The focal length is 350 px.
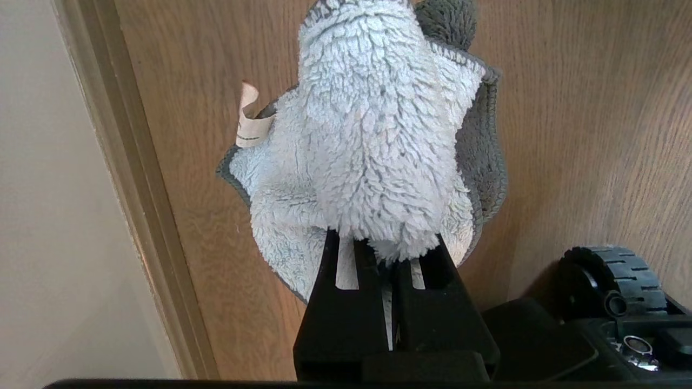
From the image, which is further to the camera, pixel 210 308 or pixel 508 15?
pixel 210 308

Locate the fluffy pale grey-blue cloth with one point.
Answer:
(373, 135)

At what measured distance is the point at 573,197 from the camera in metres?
0.46

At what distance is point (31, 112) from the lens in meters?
0.33

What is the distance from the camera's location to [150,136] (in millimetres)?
432

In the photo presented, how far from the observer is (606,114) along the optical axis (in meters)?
0.42

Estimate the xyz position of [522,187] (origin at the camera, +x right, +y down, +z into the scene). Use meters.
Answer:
(0.230, -0.017, 0.456)

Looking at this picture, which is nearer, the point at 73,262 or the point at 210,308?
the point at 73,262

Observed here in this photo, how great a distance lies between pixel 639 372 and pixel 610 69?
1.056 ft

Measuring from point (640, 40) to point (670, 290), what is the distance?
36.4cm

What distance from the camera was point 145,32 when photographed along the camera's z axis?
38.9cm

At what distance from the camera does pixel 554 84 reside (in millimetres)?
409

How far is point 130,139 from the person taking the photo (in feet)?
1.36

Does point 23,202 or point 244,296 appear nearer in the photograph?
point 23,202

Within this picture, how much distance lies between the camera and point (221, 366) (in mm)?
586

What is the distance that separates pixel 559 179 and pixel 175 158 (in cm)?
49.3

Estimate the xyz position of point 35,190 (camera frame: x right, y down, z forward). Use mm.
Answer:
(-297, -10, 333)

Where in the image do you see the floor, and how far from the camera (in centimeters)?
(568, 135), 43.1 centimeters

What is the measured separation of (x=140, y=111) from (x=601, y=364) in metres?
0.55
